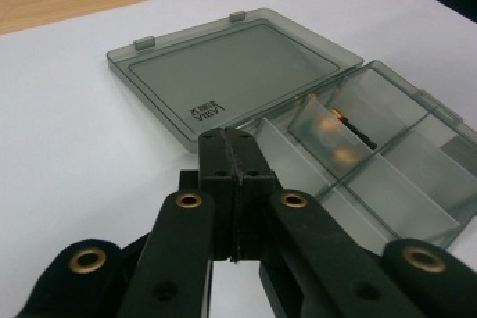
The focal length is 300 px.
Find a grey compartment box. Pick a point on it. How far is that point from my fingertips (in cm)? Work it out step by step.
Where the fingertips would meet: at (229, 171), depth ~ 11.2 cm
Grey compartment box: at (427, 170), depth ~ 22.5 cm
Forward = object depth - fingertip depth = 22.5 - 11.2 = 11.3 cm
Right of the fingertips ~ 16.0 cm
Down from the fingertips ~ 0.1 cm
Distance = sqrt(forward**2 + right**2 + down**2) = sqrt(11.3**2 + 16.0**2 + 0.1**2) = 19.6 cm
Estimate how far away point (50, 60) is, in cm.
26.4
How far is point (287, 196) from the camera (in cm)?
8.1
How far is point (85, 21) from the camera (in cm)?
30.2
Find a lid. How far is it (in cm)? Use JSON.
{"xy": [211, 72], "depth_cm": 28.4}
